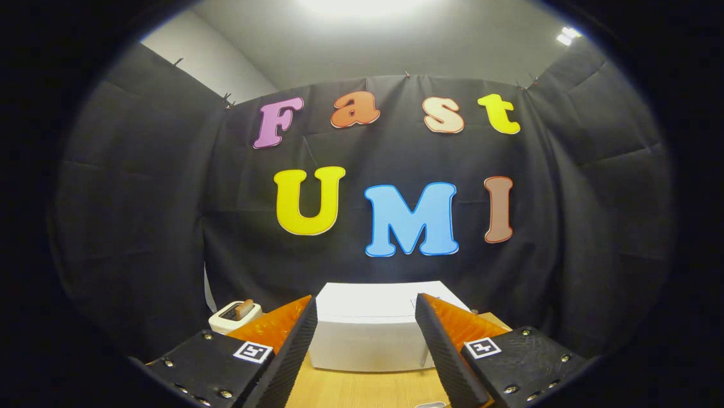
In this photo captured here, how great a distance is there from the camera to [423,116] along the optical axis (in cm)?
83.6

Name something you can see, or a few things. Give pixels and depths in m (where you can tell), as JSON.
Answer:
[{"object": "white box-shaped microwave", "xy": [370, 329], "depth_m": 0.405}, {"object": "small cream-white toaster", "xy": [231, 316], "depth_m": 0.470}, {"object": "smaller lamp", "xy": [567, 37]}]

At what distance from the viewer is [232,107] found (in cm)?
101.4

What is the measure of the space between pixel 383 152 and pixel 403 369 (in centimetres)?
86.6

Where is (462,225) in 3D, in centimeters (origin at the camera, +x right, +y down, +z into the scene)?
(37.3, 8.7, 71.9)

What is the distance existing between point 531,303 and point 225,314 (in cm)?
122.1

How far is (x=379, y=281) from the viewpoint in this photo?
733mm

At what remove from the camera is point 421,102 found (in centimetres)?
85.8

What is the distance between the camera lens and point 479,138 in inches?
30.71

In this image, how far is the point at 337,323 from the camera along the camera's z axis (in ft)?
1.346

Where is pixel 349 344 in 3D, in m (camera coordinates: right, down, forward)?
(-0.033, 0.391, 0.406)

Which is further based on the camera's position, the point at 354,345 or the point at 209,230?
the point at 209,230

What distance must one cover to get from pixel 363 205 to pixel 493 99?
36.54 inches

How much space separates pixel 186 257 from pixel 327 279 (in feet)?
2.312

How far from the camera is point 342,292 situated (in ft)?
1.946

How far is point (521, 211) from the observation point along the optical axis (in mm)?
709

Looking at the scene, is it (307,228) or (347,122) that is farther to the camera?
(347,122)

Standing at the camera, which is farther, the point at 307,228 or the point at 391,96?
the point at 391,96
